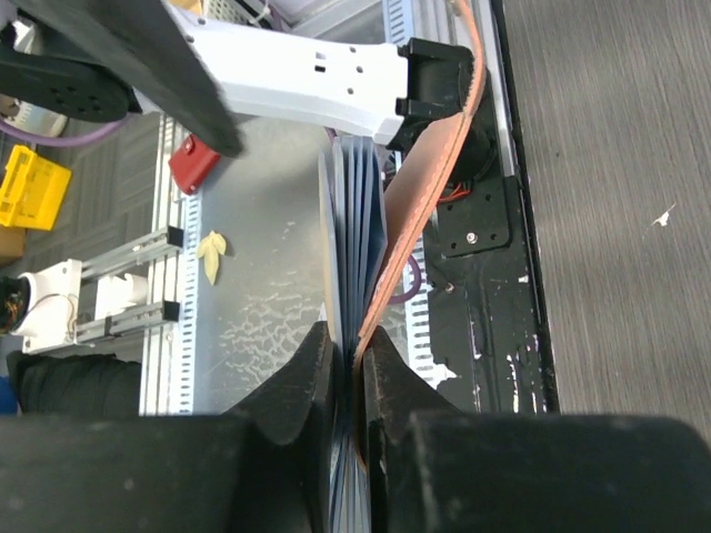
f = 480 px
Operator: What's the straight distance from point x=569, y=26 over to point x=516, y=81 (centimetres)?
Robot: 6.7 centimetres
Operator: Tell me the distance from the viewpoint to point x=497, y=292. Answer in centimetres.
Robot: 44.5 centimetres
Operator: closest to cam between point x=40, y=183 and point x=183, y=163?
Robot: point x=183, y=163
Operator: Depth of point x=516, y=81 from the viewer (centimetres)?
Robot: 48.0 centimetres
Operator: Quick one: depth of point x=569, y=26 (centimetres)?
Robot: 46.0 centimetres
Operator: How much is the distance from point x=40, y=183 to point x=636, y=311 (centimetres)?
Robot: 327.9 centimetres
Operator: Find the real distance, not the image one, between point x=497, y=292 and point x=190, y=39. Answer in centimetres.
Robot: 32.5 centimetres
